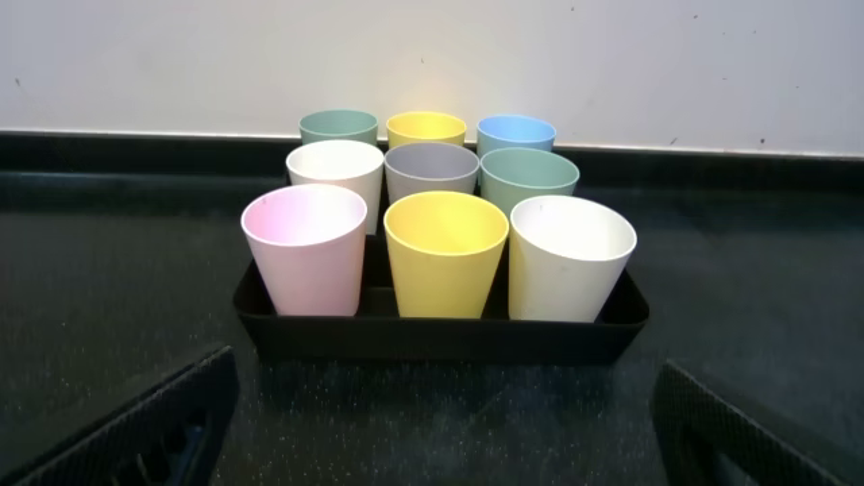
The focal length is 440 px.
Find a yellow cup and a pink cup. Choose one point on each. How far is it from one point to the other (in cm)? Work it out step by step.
Yellow cup: at (448, 227), depth ≈ 30.4 cm
Pink cup: at (304, 220), depth ≈ 29.0 cm
Offset across the image ≈ 9.7 cm
Depth offset = 30.4 - 29.0 = 1.4 cm
Straight-line distance = √(offset across the image² + depth offset²) = √(9.7² + 1.4²) = 9.8 cm
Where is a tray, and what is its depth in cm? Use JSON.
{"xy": [375, 336], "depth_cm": 26.8}
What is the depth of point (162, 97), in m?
0.446
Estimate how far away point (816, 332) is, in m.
0.318
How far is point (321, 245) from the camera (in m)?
0.248
